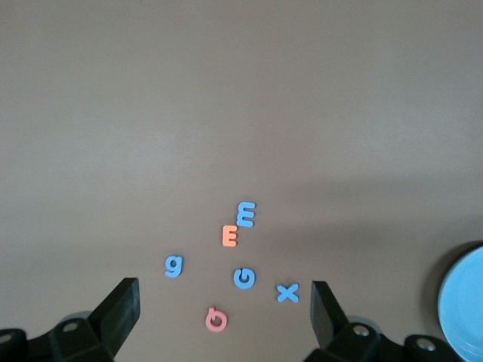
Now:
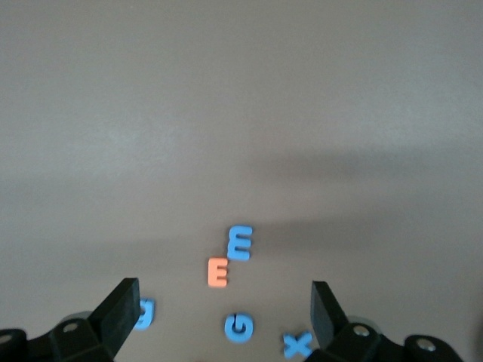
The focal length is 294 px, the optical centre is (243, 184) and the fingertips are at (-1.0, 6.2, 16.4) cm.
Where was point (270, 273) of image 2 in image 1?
[268, 237]
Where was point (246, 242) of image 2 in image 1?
[250, 214]
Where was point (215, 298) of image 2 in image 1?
[227, 255]
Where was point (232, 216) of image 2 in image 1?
[241, 195]
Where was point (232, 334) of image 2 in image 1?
[239, 282]
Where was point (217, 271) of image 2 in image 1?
[229, 234]
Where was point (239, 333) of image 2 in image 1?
[244, 282]
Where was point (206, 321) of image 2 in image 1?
[220, 273]
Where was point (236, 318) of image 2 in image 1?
[242, 271]
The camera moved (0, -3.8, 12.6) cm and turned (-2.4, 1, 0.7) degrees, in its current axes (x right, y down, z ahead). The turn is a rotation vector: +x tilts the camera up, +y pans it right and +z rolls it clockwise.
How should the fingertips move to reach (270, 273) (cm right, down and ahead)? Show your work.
Match in image 1: (268, 237)
Lens distortion: small
Corrected for the turn = (268, 237) rotated by (2.4, -1, -0.7) degrees = (263, 224)
Disparity in y = 224 - 273 = -49 px
Pixels from centre = 224 - 184 = 40 px
Depth = (focal length * move down - pixels from centre * move ahead) / disparity = (294 * (-3.8) - 40 * 12.6) / (-49) = (-1117.2 - 504) / (-49) = -1621.2 / (-49) = 33.1 cm
Right of the camera = (x - centre x) * depth / focal length = (270 - 243) * 33.1 / 294 = 3.0 cm
Down from the camera = (y - centre y) * depth / focal length = (273 - 184) * 33.1 / 294 = 10.0 cm
From the fingertips = (right, down, depth) - fingertips = (3.0, 10.0, 33.1) - (-1.0, 6.2, 16.4) = (4.0, 3.8, 16.7) cm
Between the fingers? no
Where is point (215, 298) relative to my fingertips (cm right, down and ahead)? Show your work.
Match in image 1: (227, 255)
Lens distortion: small
Corrected for the turn = (227, 255) rotated by (2.4, -1, -0.7) degrees = (223, 242)
Disparity in y = 242 - 298 = -56 px
Pixels from centre = 242 - 184 = 58 px
Depth = (focal length * move down - pixels from centre * move ahead) / disparity = (294 * (-3.8) - 58 * 12.6) / (-56) = (-1117.2 - 730.8) / (-56) = -1848 / (-56) = 33.0 cm
Right of the camera = (x - centre x) * depth / focal length = (215 - 243) * 33.0 / 294 = -3.1 cm
Down from the camera = (y - centre y) * depth / focal length = (298 - 184) * 33.0 / 294 = 12.8 cm
From the fingertips = (right, down, depth) - fingertips = (-3.1, 12.8, 33.0) - (-1.0, 6.2, 16.4) = (-2.1, 6.6, 16.6) cm
Between the fingers? no
